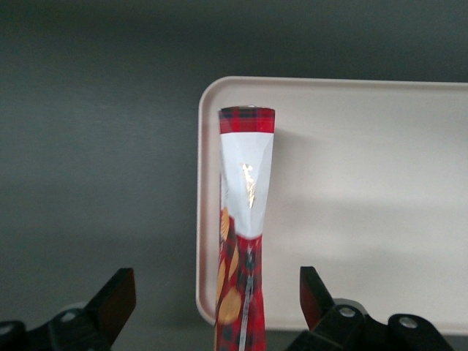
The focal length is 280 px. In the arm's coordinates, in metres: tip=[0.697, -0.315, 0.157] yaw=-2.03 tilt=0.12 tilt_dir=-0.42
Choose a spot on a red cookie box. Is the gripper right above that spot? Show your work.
Red cookie box: pixel (246, 241)
Going straight down, the gripper lands at: (220, 245)
Offset right in the picture ≈ 0.019 m
Offset up in the picture ≈ 0.007 m
Picture right, in the arm's axes = (cos(yaw), sin(yaw)) = (cos(-2.03), sin(-2.03)) = (-0.443, -0.896)
Picture up, in the arm's axes = (-sin(yaw), cos(yaw)) = (0.896, -0.443)
Move = offset right × picture right + offset up × picture up = 0.019 × (-0.443, -0.896) + 0.007 × (0.896, -0.443) = (-0.002, -0.020) m
New position = tip + move = (0.697, -0.315) + (-0.002, -0.020) = (0.695, -0.335) m
Distance to move = √((-0.002)² + (-0.020)²) = 0.02010 m
Lined up (within 0.02 m)? 0.02010 ≥ 0.02, so no
